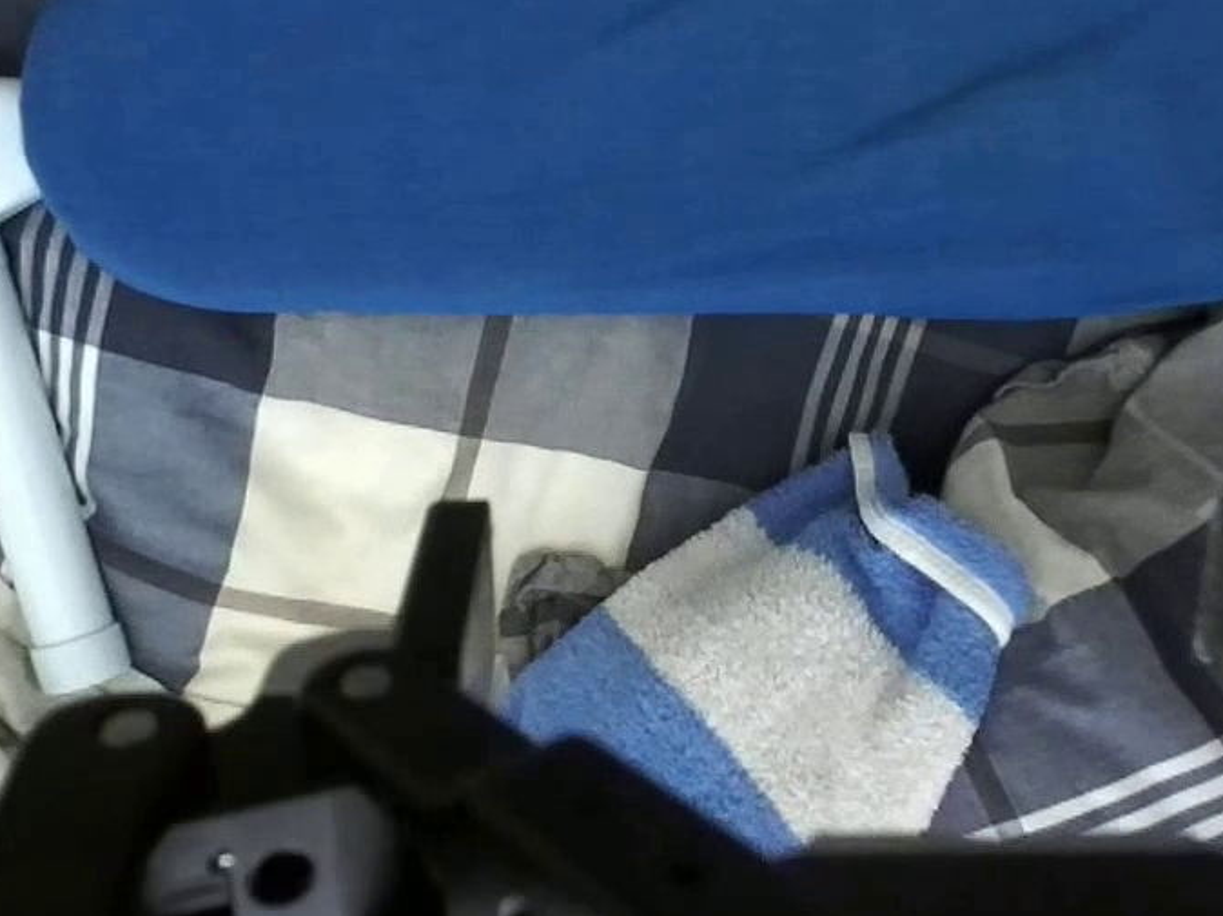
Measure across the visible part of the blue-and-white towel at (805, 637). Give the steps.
Actual size: about 12.3 cm
Endpoints: (656, 562), (977, 724)
Size in pixels = sqrt((977 - 656)^2 + (724 - 562)^2) = 360 px
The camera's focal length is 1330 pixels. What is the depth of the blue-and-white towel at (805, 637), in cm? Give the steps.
Distance from the camera = focal length * actual size / size in pixels = 1330 * 12.3 / 360 = 45.4 cm
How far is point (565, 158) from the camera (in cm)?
44.9
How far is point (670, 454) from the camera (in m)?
0.503
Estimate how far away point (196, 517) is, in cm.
48.5
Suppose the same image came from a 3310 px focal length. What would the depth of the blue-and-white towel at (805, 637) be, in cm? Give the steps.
Distance from the camera = focal length * actual size / size in pixels = 3310 * 12.3 / 360 = 113.1 cm
